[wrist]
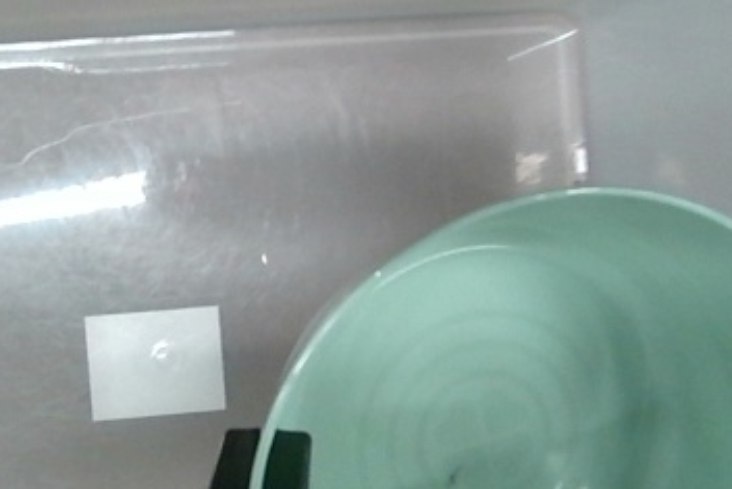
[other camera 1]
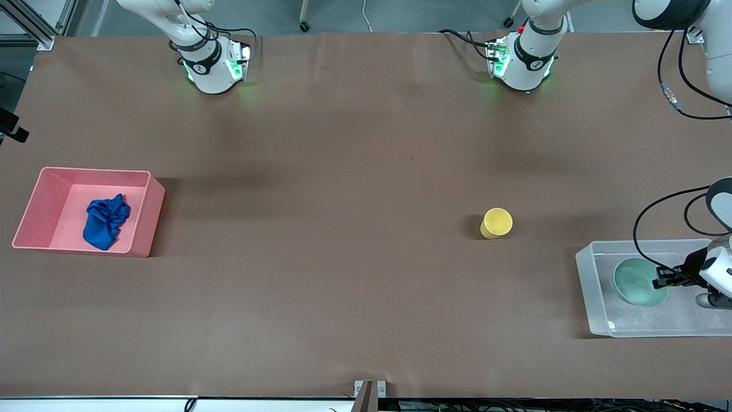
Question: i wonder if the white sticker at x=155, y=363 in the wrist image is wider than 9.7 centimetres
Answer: No

